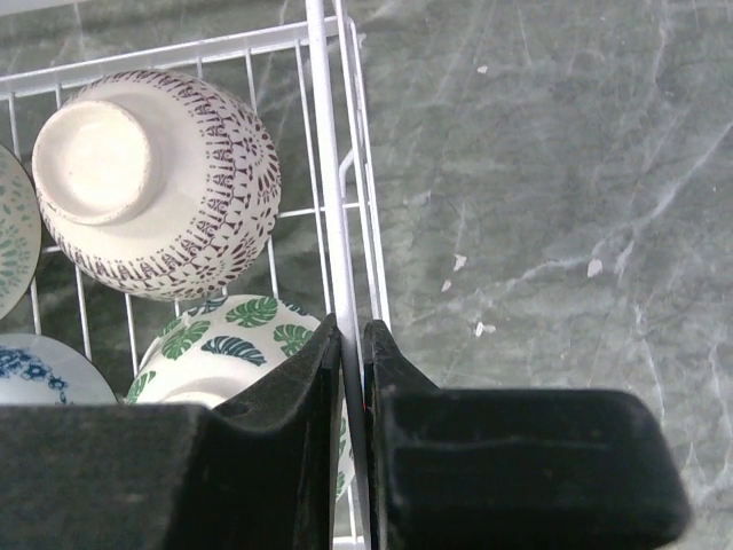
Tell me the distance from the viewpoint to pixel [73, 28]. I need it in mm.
In camera coordinates, pixel [73, 28] has a depth of 285 mm.
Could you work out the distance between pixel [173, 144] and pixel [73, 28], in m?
Pixel [173, 144] and pixel [73, 28] are 0.175 m apart.
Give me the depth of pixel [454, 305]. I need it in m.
From the viewpoint of this photo, pixel [454, 305] is 0.266 m away.
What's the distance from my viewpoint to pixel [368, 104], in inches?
Measured from the camera, pixel [368, 104] is 10.7 in away.
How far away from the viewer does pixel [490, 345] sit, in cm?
Pixel [490, 345] has a depth from the camera of 26.4 cm.
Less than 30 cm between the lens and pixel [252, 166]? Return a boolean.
true
